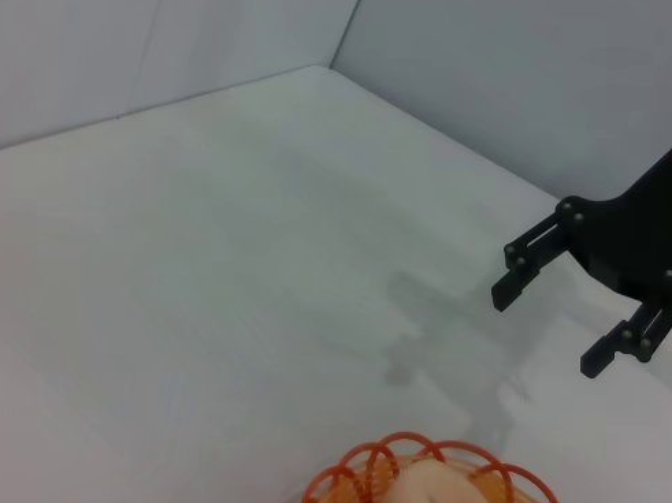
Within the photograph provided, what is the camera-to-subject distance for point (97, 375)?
0.435 meters

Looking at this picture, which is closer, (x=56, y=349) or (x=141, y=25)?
(x=56, y=349)

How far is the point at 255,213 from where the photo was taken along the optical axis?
64.8 cm

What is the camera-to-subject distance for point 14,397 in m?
0.400

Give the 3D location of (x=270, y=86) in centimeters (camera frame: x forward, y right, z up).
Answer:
(88.5, -7.0, 17.5)

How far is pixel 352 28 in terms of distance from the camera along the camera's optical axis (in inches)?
39.72

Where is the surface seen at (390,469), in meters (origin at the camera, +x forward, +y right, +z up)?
(0.440, 0.029, -0.115)

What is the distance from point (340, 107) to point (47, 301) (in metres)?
0.520

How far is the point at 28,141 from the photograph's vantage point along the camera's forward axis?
0.600m

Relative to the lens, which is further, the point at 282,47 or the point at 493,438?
the point at 282,47

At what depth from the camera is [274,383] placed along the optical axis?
49.0 centimetres

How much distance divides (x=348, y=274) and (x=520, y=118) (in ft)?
1.329

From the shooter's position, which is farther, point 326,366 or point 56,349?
point 326,366

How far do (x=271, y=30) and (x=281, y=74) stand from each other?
92 millimetres

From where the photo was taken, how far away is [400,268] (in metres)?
0.672

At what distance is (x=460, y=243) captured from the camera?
757mm

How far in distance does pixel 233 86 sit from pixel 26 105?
293 mm

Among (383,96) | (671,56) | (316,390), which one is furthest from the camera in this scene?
(383,96)

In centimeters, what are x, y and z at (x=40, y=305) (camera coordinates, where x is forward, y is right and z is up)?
(46.1, -16.6, -3.0)

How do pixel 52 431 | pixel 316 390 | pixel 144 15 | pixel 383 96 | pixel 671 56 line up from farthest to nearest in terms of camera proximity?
1. pixel 383 96
2. pixel 671 56
3. pixel 144 15
4. pixel 316 390
5. pixel 52 431

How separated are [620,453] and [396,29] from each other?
0.577 m

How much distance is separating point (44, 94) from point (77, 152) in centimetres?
4.8

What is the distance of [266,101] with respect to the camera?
847 millimetres
